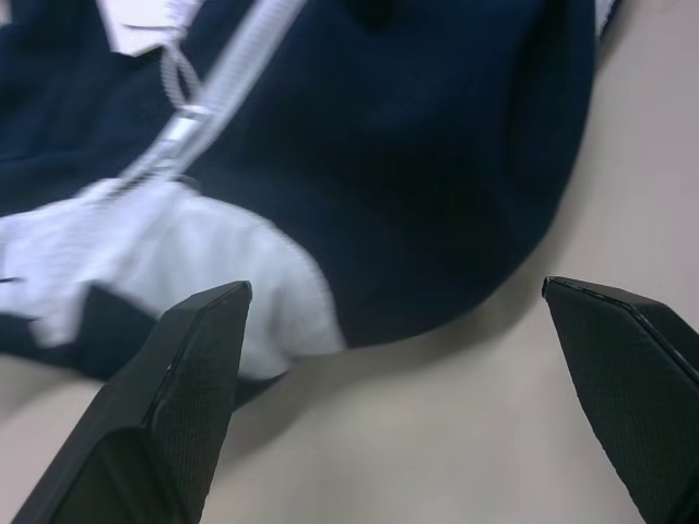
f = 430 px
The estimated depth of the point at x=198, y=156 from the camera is 12.9 cm.
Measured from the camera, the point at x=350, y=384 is 14.1 cm away.
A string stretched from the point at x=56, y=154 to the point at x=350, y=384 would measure 15.8 cm.
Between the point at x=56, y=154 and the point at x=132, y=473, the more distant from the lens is the point at x=56, y=154.
